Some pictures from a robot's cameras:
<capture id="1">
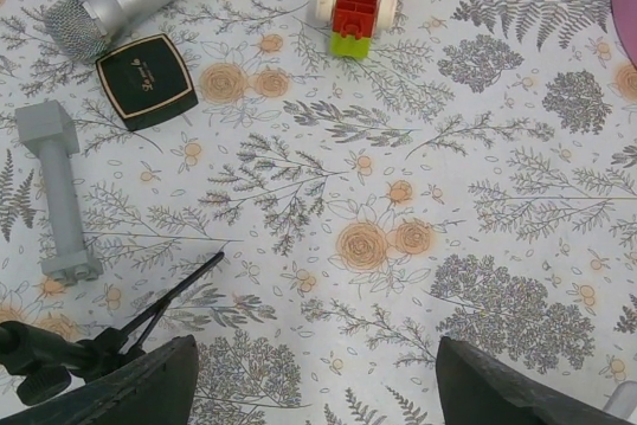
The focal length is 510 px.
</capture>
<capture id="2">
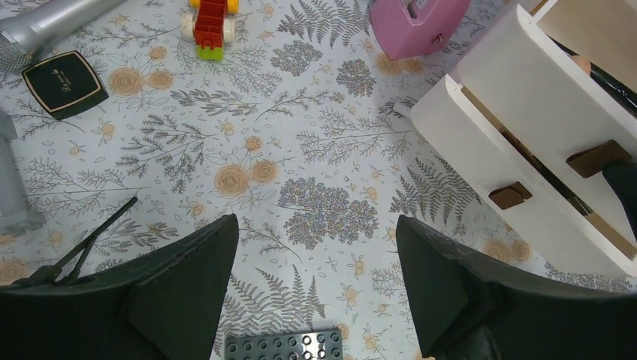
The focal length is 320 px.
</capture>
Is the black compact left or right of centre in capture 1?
Left

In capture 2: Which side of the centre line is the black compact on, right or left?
Left

